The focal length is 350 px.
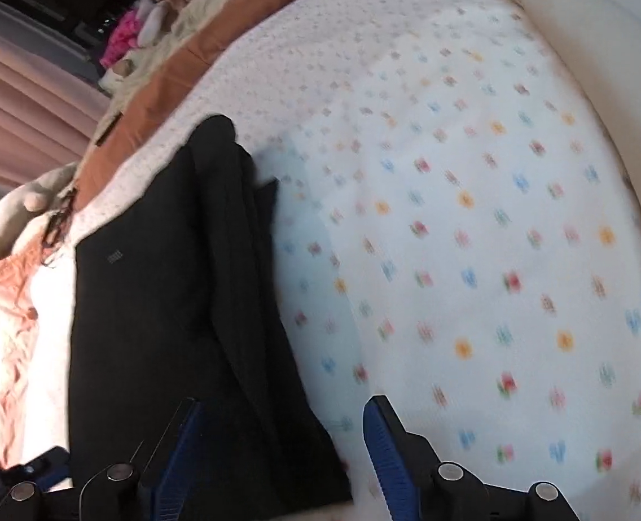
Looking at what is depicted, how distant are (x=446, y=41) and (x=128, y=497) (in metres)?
0.339

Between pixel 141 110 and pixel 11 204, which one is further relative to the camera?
pixel 11 204

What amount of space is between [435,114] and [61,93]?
1.650 meters

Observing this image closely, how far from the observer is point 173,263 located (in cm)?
21.7

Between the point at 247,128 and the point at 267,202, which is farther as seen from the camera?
the point at 247,128

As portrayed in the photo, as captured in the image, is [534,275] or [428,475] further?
[534,275]

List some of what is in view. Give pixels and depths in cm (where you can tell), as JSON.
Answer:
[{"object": "sheet", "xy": [474, 265], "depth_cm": 15.4}, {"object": "cream pillow", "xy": [617, 40]}, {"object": "garment", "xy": [164, 322], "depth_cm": 20.4}]

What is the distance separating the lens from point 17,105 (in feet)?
3.374

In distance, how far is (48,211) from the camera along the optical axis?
0.948 m

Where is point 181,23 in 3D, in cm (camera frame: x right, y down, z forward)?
(-43.6, -84.9, 93.4)

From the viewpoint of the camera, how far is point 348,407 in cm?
15.9

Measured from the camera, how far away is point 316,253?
0.219 metres

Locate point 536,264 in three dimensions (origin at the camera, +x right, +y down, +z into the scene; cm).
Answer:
(9.7, -0.2, 13.5)

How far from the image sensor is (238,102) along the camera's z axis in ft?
1.520

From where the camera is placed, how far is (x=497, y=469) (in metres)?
0.107

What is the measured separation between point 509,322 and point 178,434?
0.134 meters

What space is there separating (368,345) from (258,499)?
0.095 meters

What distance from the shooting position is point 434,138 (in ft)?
0.662
